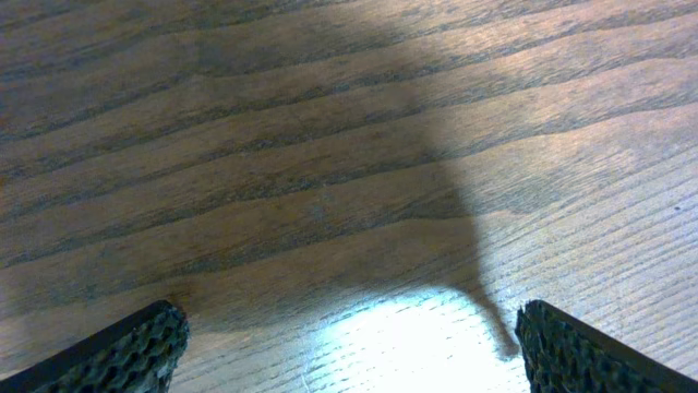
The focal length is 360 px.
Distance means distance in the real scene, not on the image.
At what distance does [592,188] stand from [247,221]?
0.353 feet

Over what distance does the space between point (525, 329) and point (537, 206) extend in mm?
38

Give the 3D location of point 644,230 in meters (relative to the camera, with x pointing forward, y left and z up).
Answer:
(0.119, -0.099, -0.012)

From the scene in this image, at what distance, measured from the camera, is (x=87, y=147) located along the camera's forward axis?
0.088 metres

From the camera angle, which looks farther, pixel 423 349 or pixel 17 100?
pixel 423 349

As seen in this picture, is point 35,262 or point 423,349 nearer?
point 35,262

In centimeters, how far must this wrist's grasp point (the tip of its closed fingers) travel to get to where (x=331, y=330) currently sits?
1.3

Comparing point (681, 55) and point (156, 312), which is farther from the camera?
point (681, 55)

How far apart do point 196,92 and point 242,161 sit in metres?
0.021

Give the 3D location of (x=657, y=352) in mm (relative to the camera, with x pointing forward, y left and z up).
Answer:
(128, -111, -57)

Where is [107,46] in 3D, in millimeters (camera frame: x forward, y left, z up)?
(85, 59, 36)

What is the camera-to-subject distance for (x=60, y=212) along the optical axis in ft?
0.291

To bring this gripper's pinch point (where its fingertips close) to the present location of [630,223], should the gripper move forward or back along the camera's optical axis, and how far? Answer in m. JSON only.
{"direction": "forward", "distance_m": 0.022}

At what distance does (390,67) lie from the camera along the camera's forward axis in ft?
0.318

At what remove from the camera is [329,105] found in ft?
0.314

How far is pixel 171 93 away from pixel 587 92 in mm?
119

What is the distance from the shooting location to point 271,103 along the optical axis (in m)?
0.093

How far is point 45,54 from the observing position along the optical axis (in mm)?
83

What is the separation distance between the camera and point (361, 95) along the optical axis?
97 mm

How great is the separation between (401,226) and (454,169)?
0.023 meters

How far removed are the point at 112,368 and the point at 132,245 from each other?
32 mm

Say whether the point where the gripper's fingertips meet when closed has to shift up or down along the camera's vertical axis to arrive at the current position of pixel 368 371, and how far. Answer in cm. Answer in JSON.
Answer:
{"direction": "down", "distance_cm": 2.1}

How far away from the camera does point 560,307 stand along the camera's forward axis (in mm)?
118

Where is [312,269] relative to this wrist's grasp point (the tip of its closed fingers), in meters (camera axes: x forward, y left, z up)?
(0.006, 0.010, 0.013)

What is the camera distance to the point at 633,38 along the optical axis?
10.7 cm
